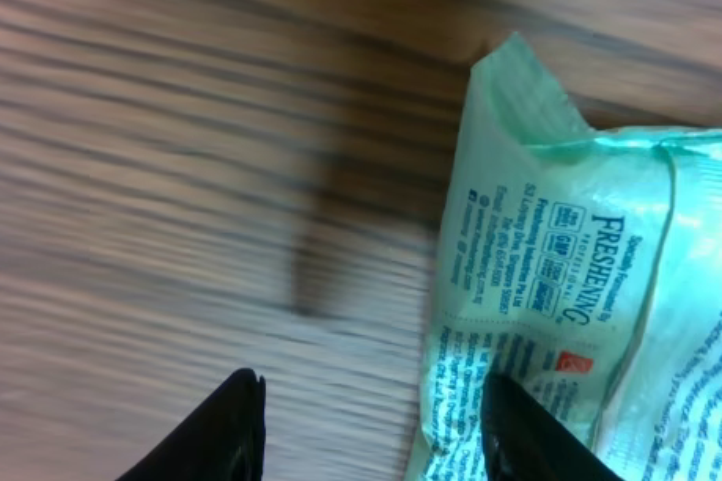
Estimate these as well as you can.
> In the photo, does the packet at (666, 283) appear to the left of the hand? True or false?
false
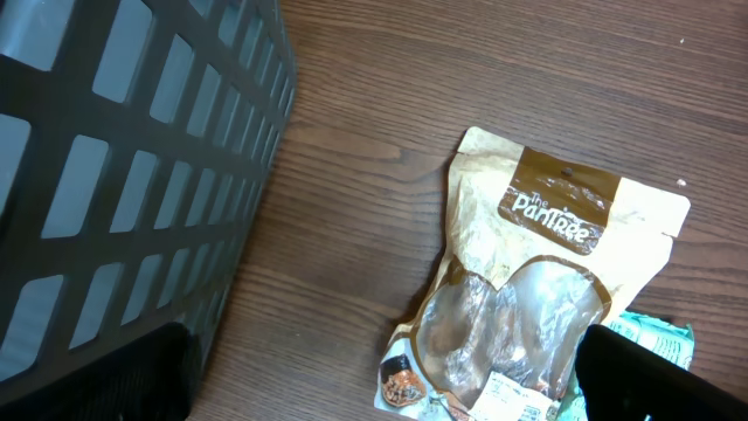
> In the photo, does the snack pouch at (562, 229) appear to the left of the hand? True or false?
false
